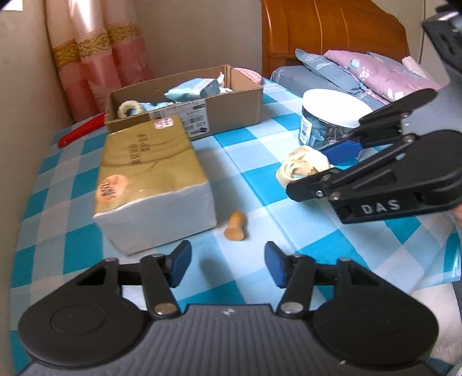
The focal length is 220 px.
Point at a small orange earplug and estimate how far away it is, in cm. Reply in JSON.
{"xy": [235, 226], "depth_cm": 18.1}
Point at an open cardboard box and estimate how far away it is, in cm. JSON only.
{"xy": [231, 113], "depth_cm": 29.2}
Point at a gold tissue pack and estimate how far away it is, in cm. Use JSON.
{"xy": [147, 179], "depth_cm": 15.6}
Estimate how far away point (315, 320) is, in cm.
5.1
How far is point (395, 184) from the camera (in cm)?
7.4
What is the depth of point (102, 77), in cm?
41.2
